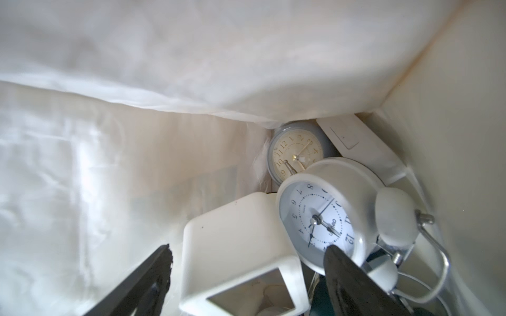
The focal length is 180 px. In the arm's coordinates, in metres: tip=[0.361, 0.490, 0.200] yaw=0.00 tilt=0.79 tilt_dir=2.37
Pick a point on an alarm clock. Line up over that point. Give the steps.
Alarm clock: at (320, 216)
Spot straight below the gripper: (298, 221)
Gap right in the image ≈ 0.019 m
Gap up in the image ≈ 0.008 m
Image right, in the arm's axes = (cos(yaw), sin(yaw)) = (cos(0.00), sin(0.00)) = (1.000, 0.000)
Image up, in the arm's axes = (-sin(yaw), cos(yaw)) = (0.000, 1.000)
Move = gap right * image right + gap up * image up = 0.019 * (1.000, 0.000) + 0.008 * (0.000, 1.000) = (0.019, 0.008) m
New position = tip + move = (0.361, 0.490) + (0.019, 0.008) = (0.380, 0.498) m
Distance to move = sqrt(0.019^2 + 0.008^2) = 0.021 m
Already lined up (within 0.02 m)? 0.021 >= 0.02, so no
